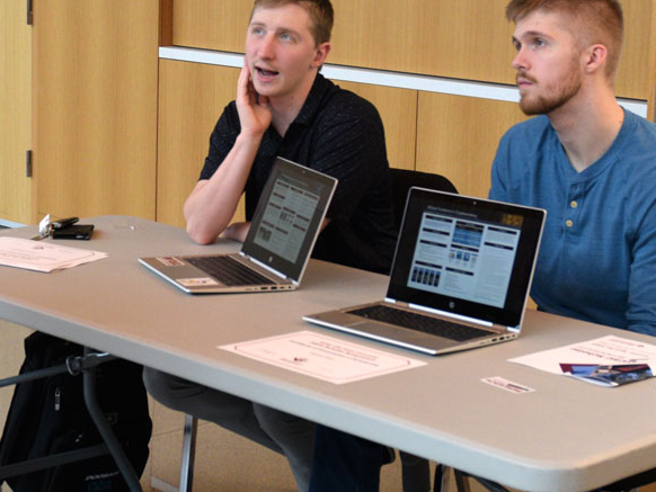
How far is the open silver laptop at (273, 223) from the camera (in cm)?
257.4
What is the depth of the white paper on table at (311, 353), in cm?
205.9
